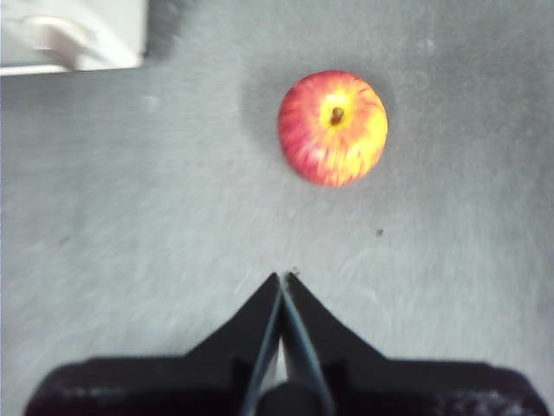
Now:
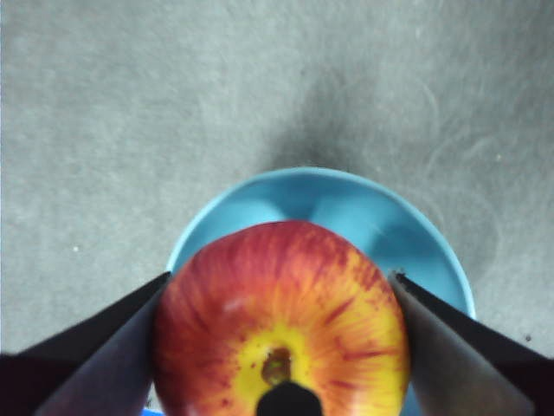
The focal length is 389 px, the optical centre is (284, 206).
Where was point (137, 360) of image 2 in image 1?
on the gripper
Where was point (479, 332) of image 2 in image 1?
on the gripper
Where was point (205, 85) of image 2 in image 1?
[102, 325]
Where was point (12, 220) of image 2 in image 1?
out of view
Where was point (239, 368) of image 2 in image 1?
out of view
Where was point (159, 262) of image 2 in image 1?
out of view
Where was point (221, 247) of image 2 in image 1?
moved
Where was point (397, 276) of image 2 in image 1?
on the gripper
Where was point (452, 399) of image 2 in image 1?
on the gripper
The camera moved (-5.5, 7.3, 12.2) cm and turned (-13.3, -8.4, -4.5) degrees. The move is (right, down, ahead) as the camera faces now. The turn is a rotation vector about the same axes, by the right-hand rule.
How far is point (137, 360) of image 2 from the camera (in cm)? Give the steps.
In image 1: it moves with the camera, so can't triangulate
Depth ≈ 10.0 cm
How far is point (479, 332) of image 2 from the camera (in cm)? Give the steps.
In image 1: it moves with the camera, so can't triangulate
Depth ≈ 9.3 cm
